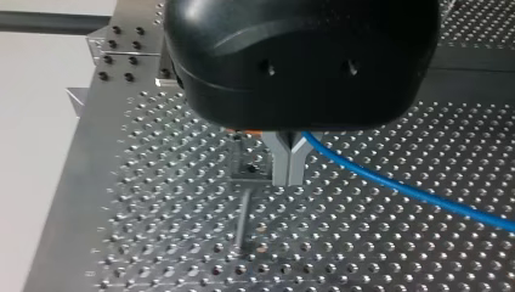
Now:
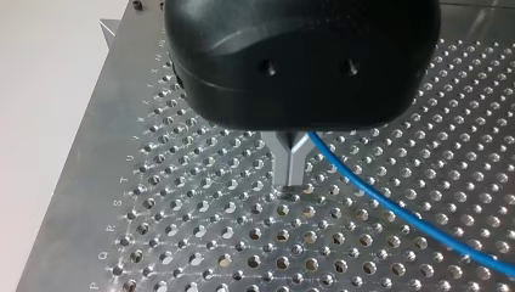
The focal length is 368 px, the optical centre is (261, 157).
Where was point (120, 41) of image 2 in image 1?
[88, 113]
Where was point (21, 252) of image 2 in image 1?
out of view
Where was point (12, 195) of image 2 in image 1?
out of view
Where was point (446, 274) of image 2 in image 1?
out of view
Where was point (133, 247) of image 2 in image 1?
out of view
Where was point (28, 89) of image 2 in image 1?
out of view
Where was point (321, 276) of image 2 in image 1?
out of view
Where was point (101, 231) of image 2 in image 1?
out of view
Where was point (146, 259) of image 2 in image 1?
out of view
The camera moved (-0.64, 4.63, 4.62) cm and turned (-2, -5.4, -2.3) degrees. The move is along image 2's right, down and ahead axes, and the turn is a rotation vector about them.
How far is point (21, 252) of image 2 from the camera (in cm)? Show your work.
Same point in image 1: out of view, so can't triangulate
Depth ≈ 27.6 cm
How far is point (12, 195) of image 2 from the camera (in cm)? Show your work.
Same point in image 1: out of view, so can't triangulate
Depth ≈ 30.1 cm
